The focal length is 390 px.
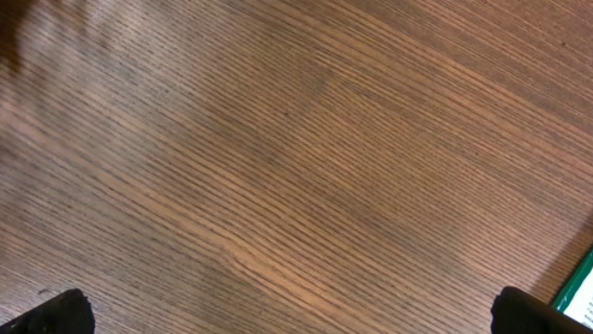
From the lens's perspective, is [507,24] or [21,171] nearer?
[21,171]

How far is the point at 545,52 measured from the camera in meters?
0.192

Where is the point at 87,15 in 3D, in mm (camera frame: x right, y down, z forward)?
(-93, -68, 173)

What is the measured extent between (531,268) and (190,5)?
8.06 inches

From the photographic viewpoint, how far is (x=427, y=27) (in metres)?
0.187

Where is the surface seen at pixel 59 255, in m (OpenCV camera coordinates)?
(-0.105, 0.039, 0.170)

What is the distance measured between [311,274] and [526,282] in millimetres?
106

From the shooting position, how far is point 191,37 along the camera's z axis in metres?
0.177

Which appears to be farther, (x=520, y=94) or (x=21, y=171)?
(x=520, y=94)

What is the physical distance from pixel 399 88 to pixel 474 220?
0.240 ft

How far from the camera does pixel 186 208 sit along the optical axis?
0.575 ft

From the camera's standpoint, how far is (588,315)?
18.1 cm

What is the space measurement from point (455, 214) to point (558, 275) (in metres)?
0.062

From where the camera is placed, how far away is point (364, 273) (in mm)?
182

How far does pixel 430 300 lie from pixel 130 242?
0.142 meters

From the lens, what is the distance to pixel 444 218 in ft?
0.609

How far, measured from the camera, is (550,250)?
0.190 meters

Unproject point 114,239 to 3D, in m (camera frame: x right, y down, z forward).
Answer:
(-0.081, 0.032, 0.172)

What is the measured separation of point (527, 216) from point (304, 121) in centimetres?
11.9

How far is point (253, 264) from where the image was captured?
0.582ft
